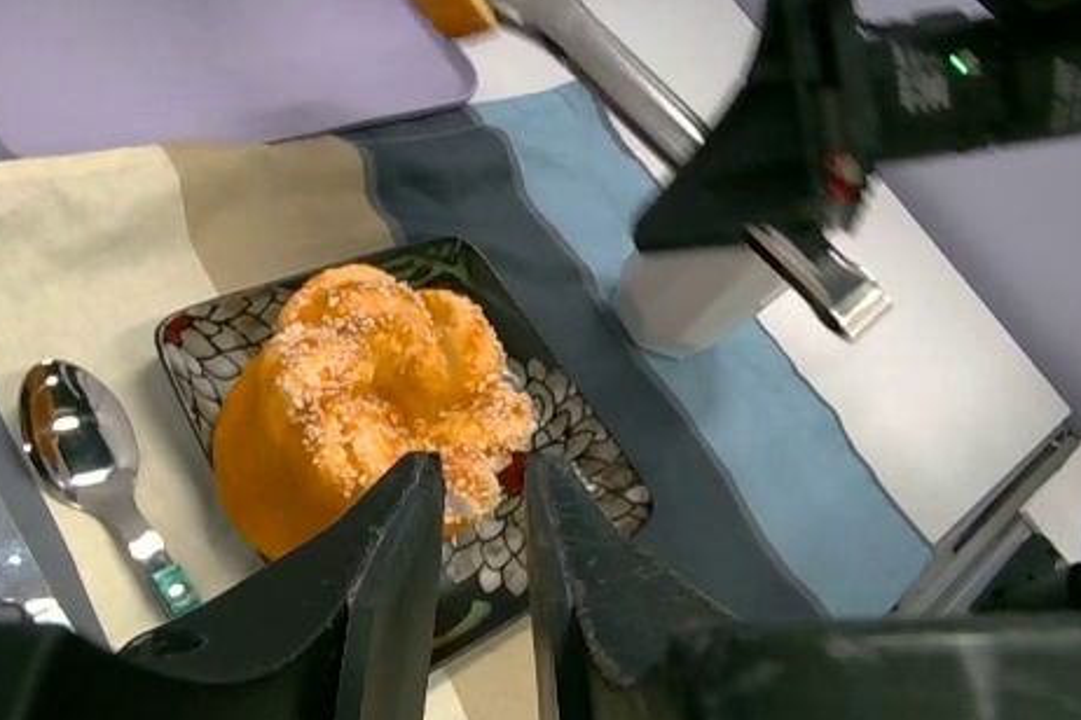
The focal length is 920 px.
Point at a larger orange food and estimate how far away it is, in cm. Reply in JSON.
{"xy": [375, 368], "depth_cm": 36.1}
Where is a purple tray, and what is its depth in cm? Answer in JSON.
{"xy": [104, 10], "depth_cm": 50.4}
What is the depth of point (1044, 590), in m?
0.533
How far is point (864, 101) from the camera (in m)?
0.356
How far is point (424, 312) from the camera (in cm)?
38.7
